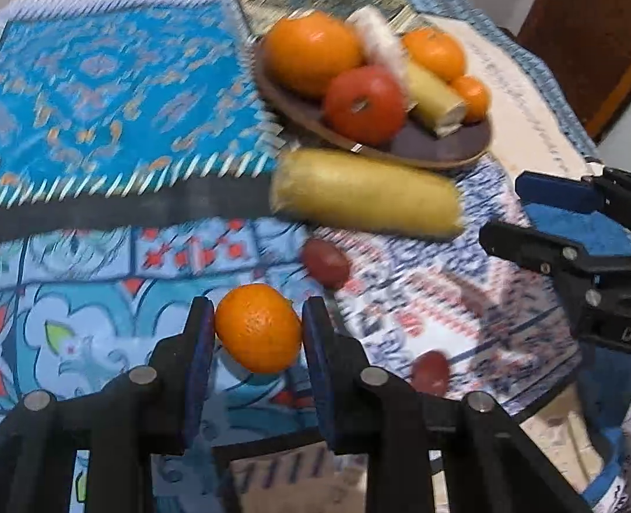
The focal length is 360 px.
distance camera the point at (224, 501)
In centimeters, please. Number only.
11.8
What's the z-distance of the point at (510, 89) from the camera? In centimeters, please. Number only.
32.3
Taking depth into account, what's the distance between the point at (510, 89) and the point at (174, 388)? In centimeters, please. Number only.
41.0
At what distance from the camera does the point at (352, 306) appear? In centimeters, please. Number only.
17.8
